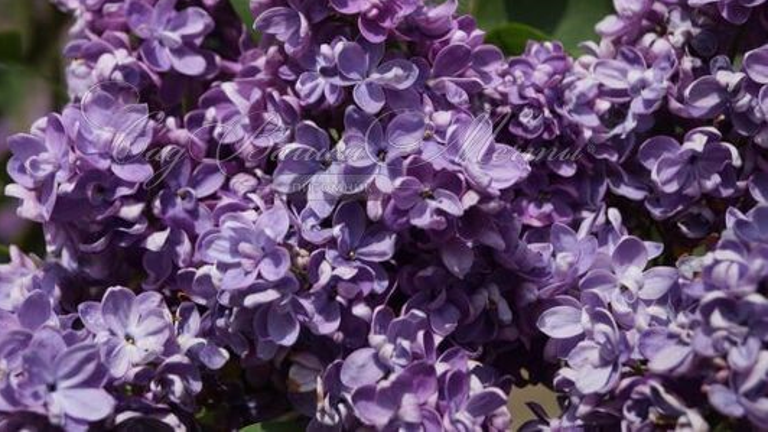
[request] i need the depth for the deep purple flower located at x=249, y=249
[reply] It's about 537 mm away.
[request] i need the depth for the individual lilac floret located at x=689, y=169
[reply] It's about 565 mm away.
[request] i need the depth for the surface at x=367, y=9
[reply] It's about 549 mm away.
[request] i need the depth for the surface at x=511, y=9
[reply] It's about 714 mm away.
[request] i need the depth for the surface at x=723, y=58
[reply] It's about 566 mm away.
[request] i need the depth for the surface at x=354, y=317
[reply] It's about 546 mm away.
